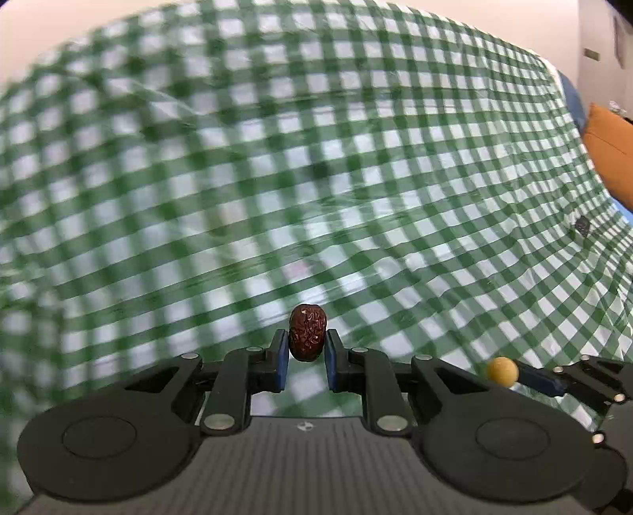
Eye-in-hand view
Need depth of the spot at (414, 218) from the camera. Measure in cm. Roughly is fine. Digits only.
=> 49
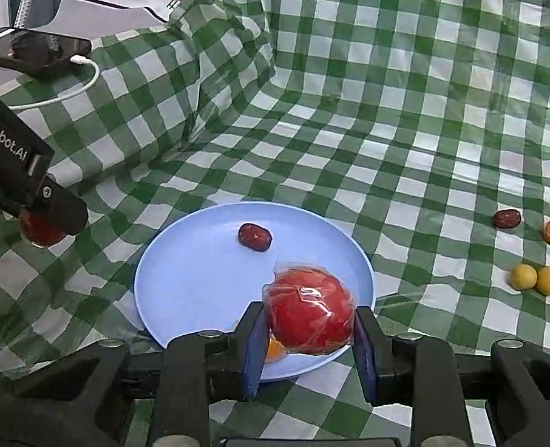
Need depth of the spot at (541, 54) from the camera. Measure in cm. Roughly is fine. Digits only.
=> 52
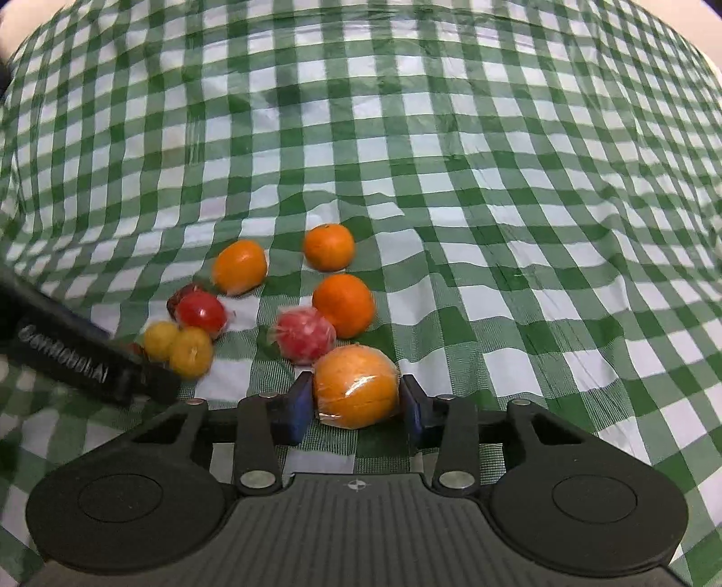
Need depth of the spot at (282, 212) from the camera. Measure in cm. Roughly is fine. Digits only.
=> 28
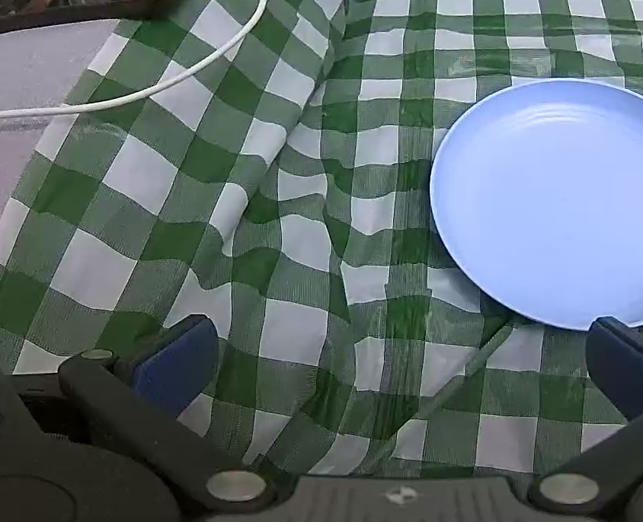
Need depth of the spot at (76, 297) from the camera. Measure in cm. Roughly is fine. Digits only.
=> 23
